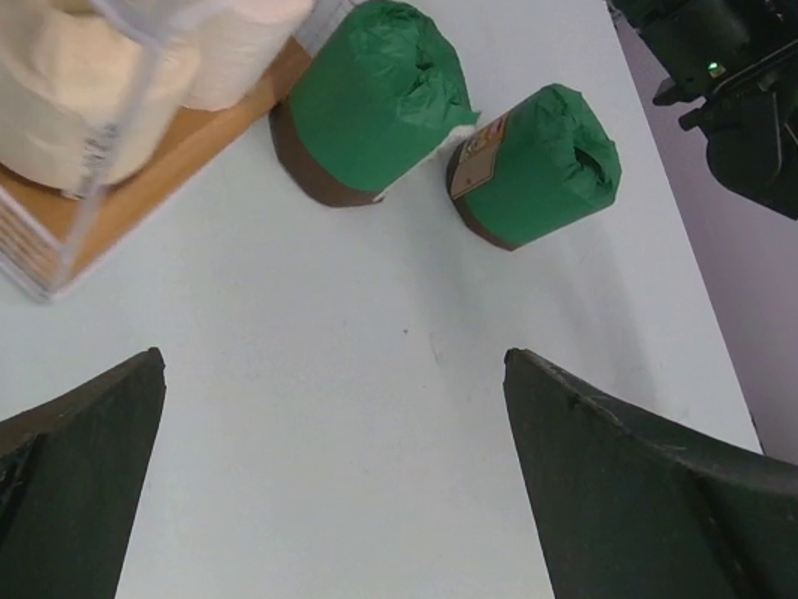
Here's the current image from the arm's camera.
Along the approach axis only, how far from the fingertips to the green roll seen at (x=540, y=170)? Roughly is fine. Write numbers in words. two hundred ninety-one millimetres
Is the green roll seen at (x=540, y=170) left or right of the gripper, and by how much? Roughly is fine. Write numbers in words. one hundred sixty-six millimetres to the right
